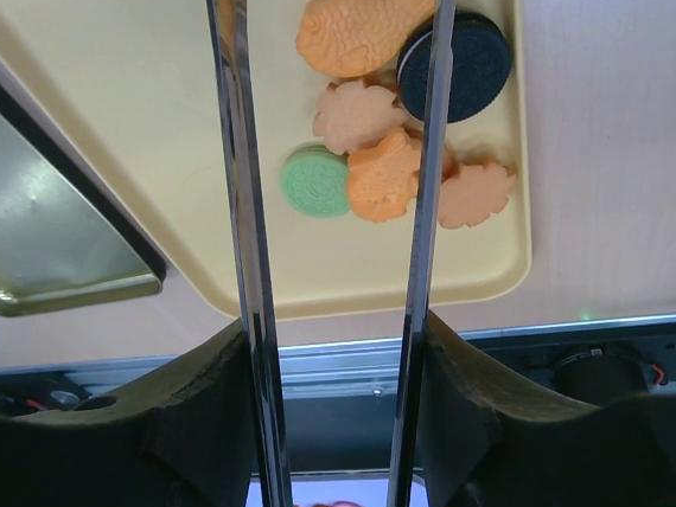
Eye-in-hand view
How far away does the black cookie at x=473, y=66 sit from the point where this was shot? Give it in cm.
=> 18.6 cm
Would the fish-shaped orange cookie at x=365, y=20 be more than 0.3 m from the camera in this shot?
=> no
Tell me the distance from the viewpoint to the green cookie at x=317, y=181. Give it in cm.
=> 25.1 cm
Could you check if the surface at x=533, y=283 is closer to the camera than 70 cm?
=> yes
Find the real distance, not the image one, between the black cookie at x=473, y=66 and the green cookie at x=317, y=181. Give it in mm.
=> 100 mm
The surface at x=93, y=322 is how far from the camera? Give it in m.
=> 0.397 m
